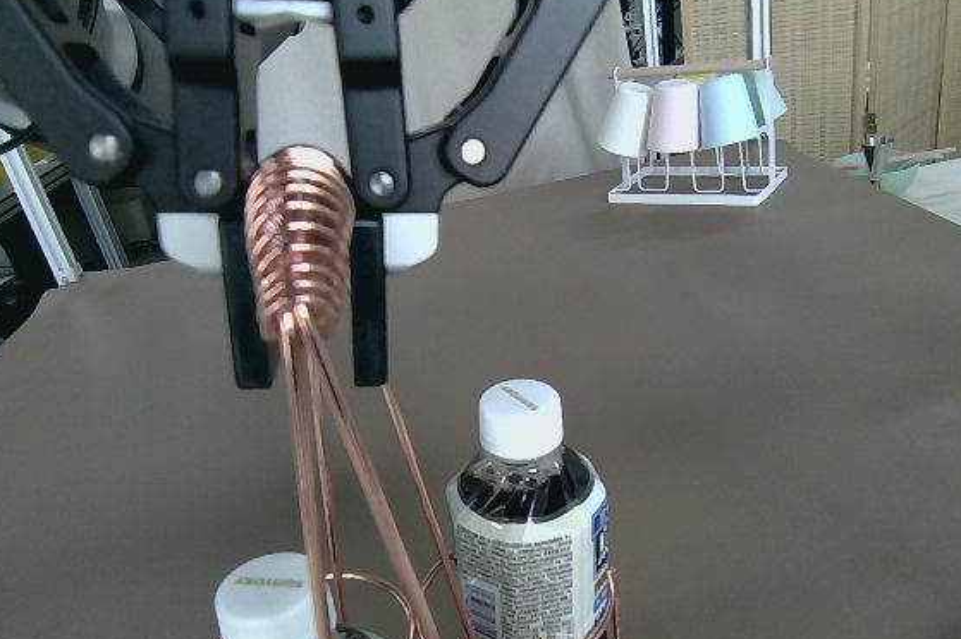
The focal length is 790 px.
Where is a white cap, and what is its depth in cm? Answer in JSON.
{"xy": [520, 409], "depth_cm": 28.0}
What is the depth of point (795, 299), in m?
0.81
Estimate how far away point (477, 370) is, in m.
0.79
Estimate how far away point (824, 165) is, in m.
1.17
